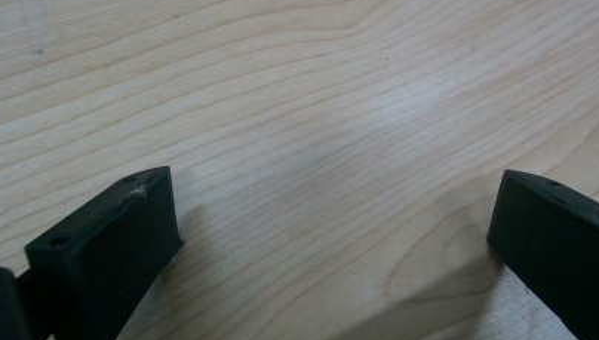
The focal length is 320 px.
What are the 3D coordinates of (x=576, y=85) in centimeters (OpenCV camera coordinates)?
(10.4, -3.2, 11.9)

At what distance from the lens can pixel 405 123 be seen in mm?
113

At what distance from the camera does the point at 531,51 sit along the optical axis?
0.415ft

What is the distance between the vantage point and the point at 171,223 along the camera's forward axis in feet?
0.270

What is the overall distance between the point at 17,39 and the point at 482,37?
19.3 centimetres

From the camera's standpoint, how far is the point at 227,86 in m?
0.122

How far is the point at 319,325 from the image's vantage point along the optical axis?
8.7 centimetres

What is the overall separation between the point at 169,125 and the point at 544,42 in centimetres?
15.1

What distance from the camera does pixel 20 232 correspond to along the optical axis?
0.100 metres

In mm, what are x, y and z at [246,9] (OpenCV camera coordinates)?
(-23, -70, 139)

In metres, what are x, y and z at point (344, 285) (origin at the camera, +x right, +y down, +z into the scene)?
(0.013, 0.033, 0.092)

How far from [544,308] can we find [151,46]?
0.531 feet

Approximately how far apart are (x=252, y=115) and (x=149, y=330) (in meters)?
0.073

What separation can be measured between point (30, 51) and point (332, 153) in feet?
0.429

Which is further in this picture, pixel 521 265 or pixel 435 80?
pixel 435 80

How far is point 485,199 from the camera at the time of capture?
0.332 feet

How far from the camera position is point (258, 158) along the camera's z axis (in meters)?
0.109

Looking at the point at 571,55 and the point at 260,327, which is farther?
the point at 571,55

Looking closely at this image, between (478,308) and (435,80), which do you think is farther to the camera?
(435,80)

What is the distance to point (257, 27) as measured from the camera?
13.4cm

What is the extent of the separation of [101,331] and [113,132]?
0.075 metres
